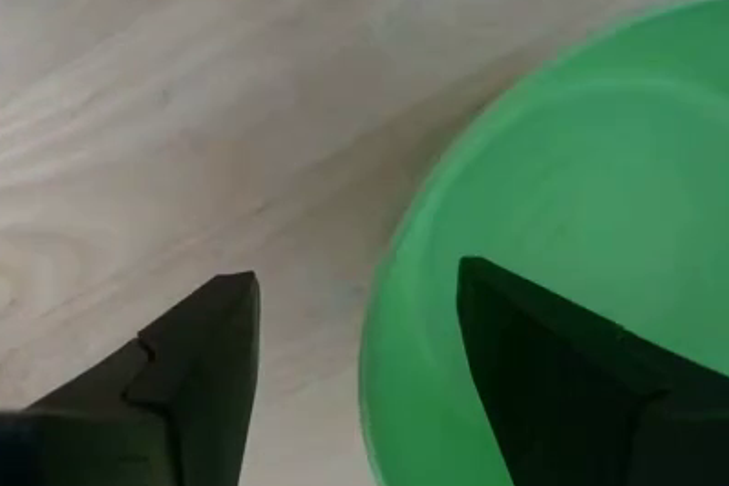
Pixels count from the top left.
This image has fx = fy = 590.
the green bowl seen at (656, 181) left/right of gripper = right
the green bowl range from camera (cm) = 13.0
